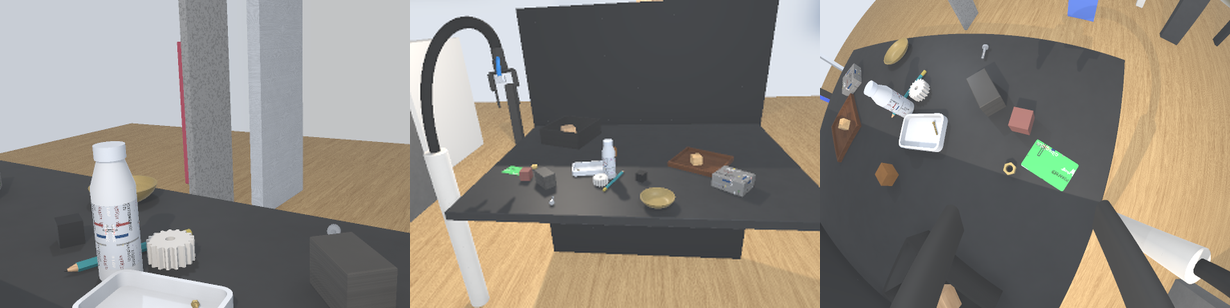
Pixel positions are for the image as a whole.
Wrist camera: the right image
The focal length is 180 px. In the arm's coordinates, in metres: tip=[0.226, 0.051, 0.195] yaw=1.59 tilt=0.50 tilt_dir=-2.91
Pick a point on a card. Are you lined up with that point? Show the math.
Card: pixel (1049, 165)
Spot straight below the gripper: (1042, 192)
Offset right in the picture: about 0.015 m
Offset up in the picture: about 0.046 m
Picture right, in the arm's axes = (cos(yaw), sin(yaw)) = (cos(1.59), sin(1.59)) = (-0.019, 1.000)
Picture up, in the arm's axes = (-sin(yaw), cos(yaw)) = (-1.000, -0.019)
Move = offset right * picture right + offset up * picture up = 0.015 * (-0.019, 1.000) + 0.046 * (-1.000, -0.019) = (-0.046, 0.014) m
New position = tip + move = (0.226, 0.051) + (-0.046, 0.014) = (0.180, 0.065) m
Distance to move = sqrt((-0.046)^2 + 0.014^2) = 0.048 m
Lined up (within 0.02 m)? 0.048 >= 0.02, so no
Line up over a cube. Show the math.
Cube: pixel (1022, 121)
Spot straight below the gripper: (1042, 192)
Offset right in the picture: about -0.027 m
Offset up in the picture: about 0.116 m
Picture right, in the arm's axes = (cos(yaw), sin(yaw)) = (cos(1.59), sin(1.59)) = (-0.019, 1.000)
Picture up, in the arm's axes = (-sin(yaw), cos(yaw)) = (-1.000, -0.019)
Move = offset right * picture right + offset up * picture up = -0.027 * (-0.019, 1.000) + 0.116 * (-1.000, -0.019) = (-0.115, -0.029) m
New position = tip + move = (0.226, 0.051) + (-0.115, -0.029) = (0.111, 0.022) m
Distance to move = sqrt((-0.115)^2 + (-0.029)^2) = 0.119 m
Lined up to begin with (within 0.02 m)? 0.119 >= 0.02, so no
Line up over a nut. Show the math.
Nut: pixel (1006, 168)
Spot straight below the gripper: (1042, 192)
Offset right in the picture: about -0.059 m
Offset up in the picture: about 0.042 m
Picture right, in the arm's axes = (cos(yaw), sin(yaw)) = (cos(1.59), sin(1.59)) = (-0.019, 1.000)
Picture up, in the arm's axes = (-sin(yaw), cos(yaw)) = (-1.000, -0.019)
Move = offset right * picture right + offset up * picture up = -0.059 * (-0.019, 1.000) + 0.042 * (-1.000, -0.019) = (-0.041, -0.060) m
New position = tip + move = (0.226, 0.051) + (-0.041, -0.060) = (0.185, -0.009) m
Distance to move = sqrt((-0.041)^2 + (-0.060)^2) = 0.073 m
Lined up to begin with (within 0.02 m)? 0.073 >= 0.02, so no
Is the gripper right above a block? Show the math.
Block: pixel (985, 92)
Spot straight below the gripper: (1042, 192)
Offset right in the picture: about -0.087 m
Offset up in the picture: about 0.169 m
Picture right, in the arm's axes = (cos(yaw), sin(yaw)) = (cos(1.59), sin(1.59)) = (-0.019, 1.000)
Picture up, in the arm's axes = (-sin(yaw), cos(yaw)) = (-1.000, -0.019)
Move = offset right * picture right + offset up * picture up = -0.087 * (-0.019, 1.000) + 0.169 * (-1.000, -0.019) = (-0.167, -0.090) m
New position = tip + move = (0.226, 0.051) + (-0.167, -0.090) = (0.059, -0.039) m
Distance to move = sqrt((-0.167)^2 + (-0.090)^2) = 0.190 m
Lined up (within 0.02 m)? 0.190 >= 0.02, so no
